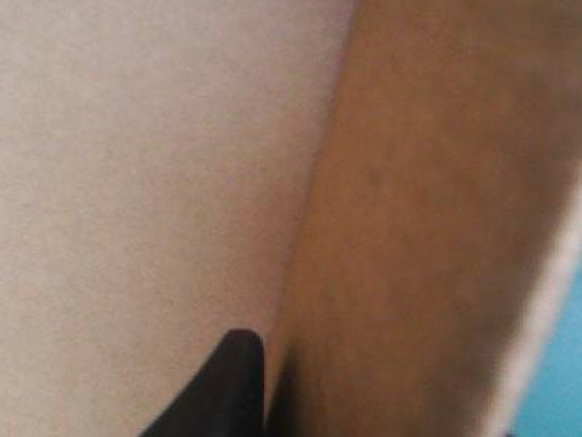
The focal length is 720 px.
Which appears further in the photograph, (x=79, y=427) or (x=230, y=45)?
(x=79, y=427)

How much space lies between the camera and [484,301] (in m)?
0.055

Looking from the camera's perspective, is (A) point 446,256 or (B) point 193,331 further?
(B) point 193,331

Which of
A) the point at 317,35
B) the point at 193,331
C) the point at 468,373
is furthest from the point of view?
the point at 193,331

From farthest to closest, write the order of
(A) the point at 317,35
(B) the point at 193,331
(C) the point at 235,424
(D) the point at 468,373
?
(B) the point at 193,331
(A) the point at 317,35
(C) the point at 235,424
(D) the point at 468,373

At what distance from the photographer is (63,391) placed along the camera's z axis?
0.579 feet

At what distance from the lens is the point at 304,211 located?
0.491ft

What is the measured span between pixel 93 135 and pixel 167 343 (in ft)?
0.165

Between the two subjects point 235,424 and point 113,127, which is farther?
point 113,127

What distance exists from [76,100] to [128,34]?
0.062 feet

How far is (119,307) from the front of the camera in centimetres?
16.8

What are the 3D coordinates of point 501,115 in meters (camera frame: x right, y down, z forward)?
(0.018, -0.009, 0.059)

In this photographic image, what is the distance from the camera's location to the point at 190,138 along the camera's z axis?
0.507 ft

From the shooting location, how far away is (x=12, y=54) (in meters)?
0.155

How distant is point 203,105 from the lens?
0.152m

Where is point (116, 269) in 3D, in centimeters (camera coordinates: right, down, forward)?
(-4.0, 1.1, 16.6)

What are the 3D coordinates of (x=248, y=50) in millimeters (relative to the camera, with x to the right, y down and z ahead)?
(-9, -35, 147)

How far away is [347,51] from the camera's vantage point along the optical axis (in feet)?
0.432

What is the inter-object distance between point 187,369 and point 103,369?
0.020 m

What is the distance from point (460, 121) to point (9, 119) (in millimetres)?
121

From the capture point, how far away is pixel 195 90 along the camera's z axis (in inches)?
5.96

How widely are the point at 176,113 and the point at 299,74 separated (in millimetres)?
28

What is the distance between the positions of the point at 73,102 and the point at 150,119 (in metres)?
0.017
